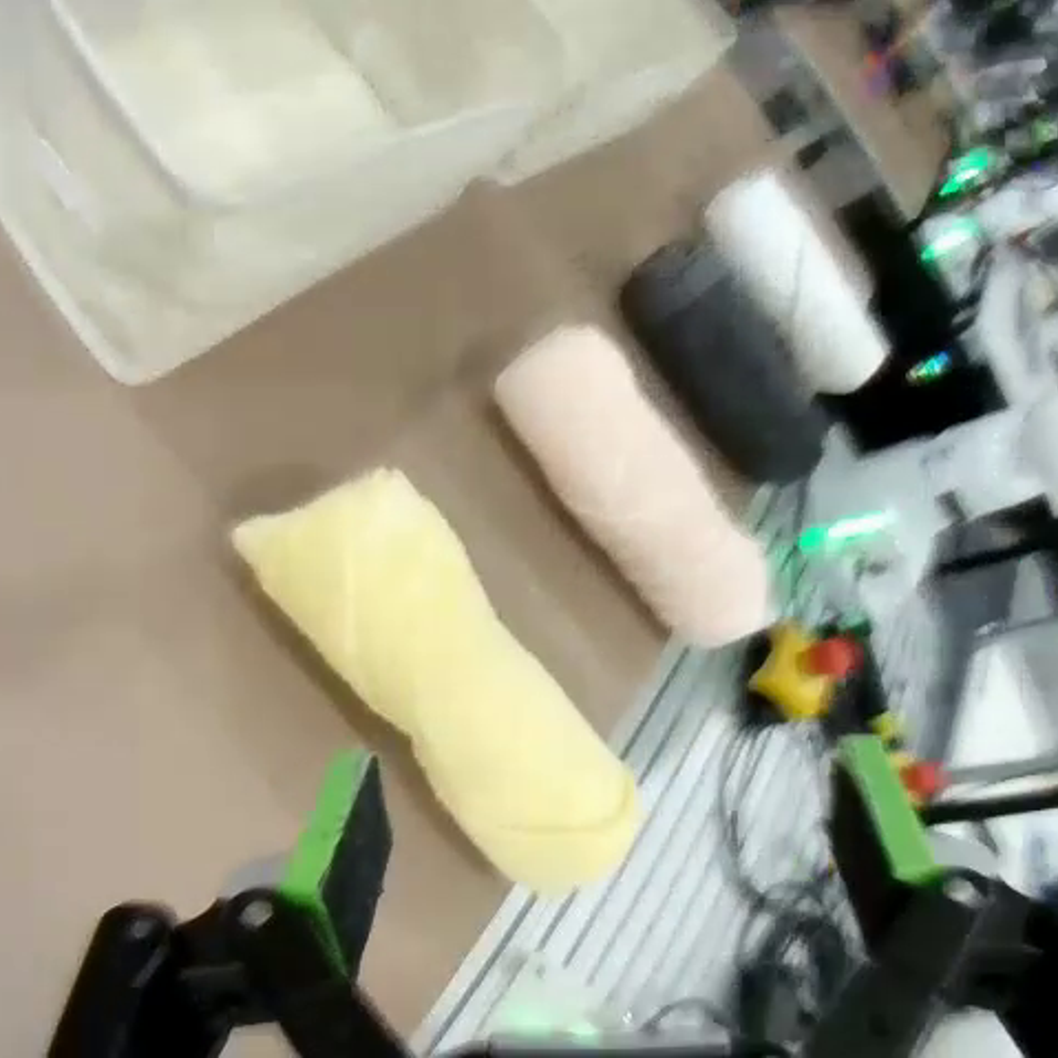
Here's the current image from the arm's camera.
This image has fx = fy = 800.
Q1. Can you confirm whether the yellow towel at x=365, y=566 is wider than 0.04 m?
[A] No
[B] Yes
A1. [B] Yes

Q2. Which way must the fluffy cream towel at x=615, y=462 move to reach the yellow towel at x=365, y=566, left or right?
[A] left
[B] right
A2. [A] left

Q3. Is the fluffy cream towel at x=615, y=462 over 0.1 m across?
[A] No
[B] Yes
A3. [A] No

